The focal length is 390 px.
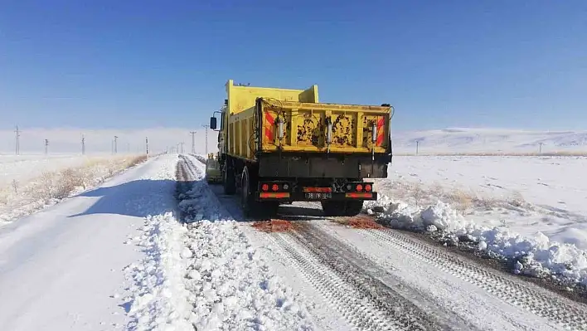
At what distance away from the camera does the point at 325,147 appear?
8.47 m

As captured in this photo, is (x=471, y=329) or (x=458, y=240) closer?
(x=471, y=329)

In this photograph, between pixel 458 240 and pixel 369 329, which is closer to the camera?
pixel 369 329

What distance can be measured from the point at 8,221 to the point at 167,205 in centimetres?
367

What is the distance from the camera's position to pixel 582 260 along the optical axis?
555 cm

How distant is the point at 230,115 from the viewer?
492 inches

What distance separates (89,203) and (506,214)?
11.4m

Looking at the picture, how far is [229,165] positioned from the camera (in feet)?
43.3

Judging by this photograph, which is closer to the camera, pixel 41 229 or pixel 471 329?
pixel 471 329

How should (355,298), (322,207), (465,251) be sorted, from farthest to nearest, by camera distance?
(322,207) → (465,251) → (355,298)

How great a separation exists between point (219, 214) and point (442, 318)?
6.66 metres

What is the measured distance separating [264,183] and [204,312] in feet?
15.5

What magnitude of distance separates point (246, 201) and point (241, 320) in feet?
18.2

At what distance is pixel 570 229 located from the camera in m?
7.77

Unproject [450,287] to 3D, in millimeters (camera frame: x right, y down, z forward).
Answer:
(1972, 1530, 4930)

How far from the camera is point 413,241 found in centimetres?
729

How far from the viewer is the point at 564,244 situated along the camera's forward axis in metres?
6.39

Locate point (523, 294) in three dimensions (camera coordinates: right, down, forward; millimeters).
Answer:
(2760, 1551, 4711)

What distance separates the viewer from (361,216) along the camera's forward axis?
998cm

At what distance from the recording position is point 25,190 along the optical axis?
19.0 m

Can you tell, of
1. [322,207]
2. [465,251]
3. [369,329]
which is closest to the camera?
[369,329]

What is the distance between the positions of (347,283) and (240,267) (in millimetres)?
1543

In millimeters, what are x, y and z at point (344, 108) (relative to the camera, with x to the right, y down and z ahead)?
(1107, -1242, 8523)
